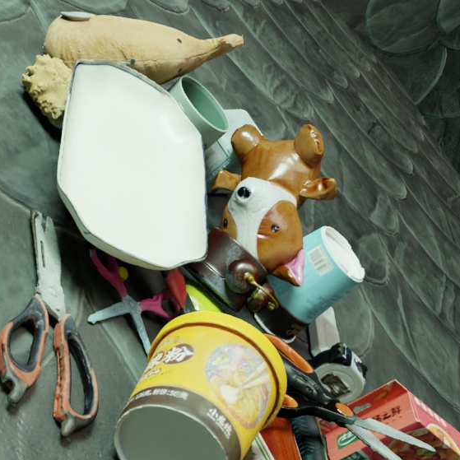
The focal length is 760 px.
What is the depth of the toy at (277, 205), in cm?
86.9
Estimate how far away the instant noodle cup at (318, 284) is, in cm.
90.9
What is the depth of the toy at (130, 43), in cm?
86.3
